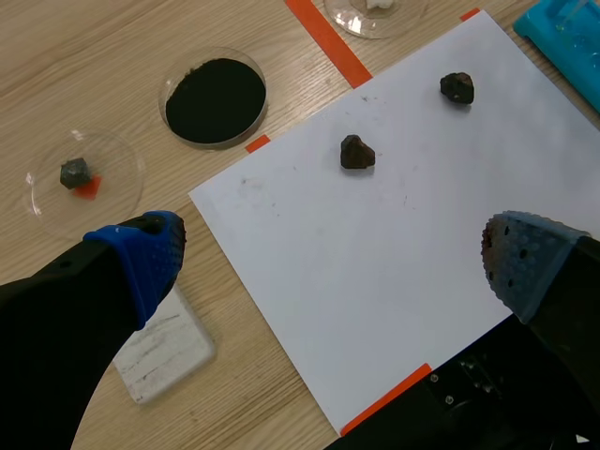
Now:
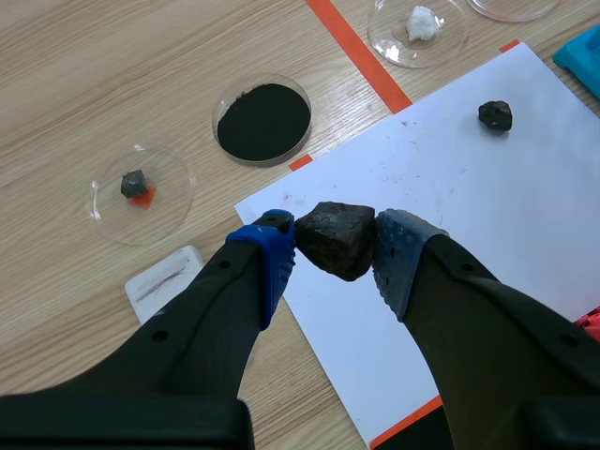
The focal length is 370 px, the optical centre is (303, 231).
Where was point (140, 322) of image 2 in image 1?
hidden
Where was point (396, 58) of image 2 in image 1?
[354, 28]
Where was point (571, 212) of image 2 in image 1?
[533, 185]
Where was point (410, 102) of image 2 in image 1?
[370, 75]
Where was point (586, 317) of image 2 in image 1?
hidden
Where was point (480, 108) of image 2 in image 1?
[442, 80]
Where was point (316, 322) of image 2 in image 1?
[281, 312]
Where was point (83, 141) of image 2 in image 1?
[14, 126]
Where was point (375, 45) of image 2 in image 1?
[332, 14]
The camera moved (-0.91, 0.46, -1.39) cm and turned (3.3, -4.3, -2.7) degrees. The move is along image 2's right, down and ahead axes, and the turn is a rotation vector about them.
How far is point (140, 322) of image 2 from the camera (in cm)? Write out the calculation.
Same point in image 1: hidden, so can't triangulate
Estimated depth ≈ 28.8 cm
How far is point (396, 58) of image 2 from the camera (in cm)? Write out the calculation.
Same point in image 1: (354, 28)
Lens distortion: small
Corrected for the turn = (354, 28) rotated by (-3.3, 4.3, 2.7) degrees = (390, 56)
Shift in x = 390 − 396 = -6 px, too small to triangulate
Estimated depth ≈ 33.8 cm
